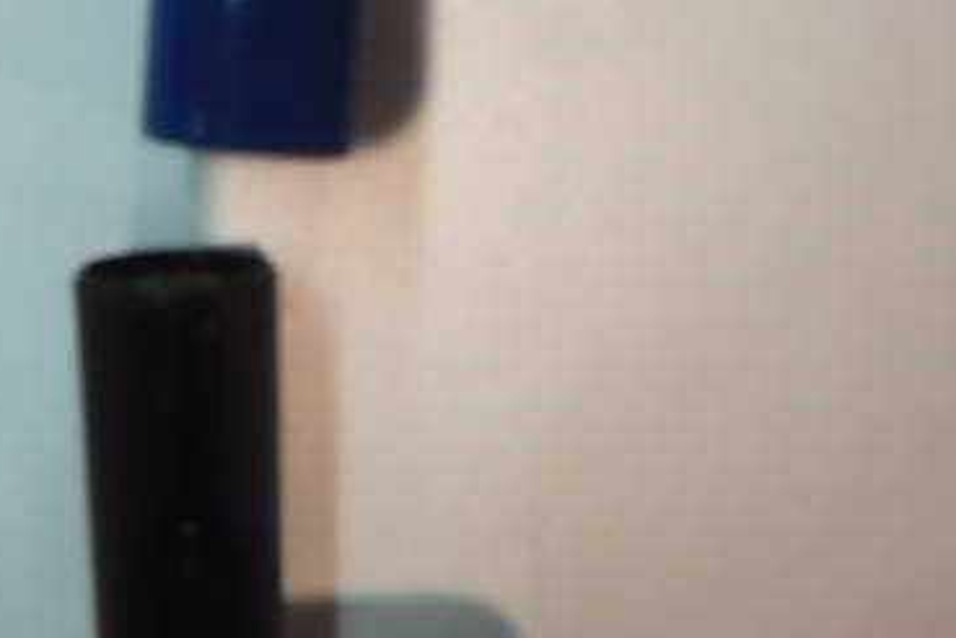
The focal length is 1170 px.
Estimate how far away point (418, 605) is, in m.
0.103
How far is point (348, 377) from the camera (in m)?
0.098
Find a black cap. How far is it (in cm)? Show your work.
Pixel: (174, 322)
Opposite edges: (89, 471), (275, 465)
Size in the image = √((275 - 89)² + (471 - 465)²) = 186 px
Real size ≈ 1.3 cm
Depth = focal length × real size / size in the image = 1170 × 1.3 / 186 = 8.2 cm
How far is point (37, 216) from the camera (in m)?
0.093
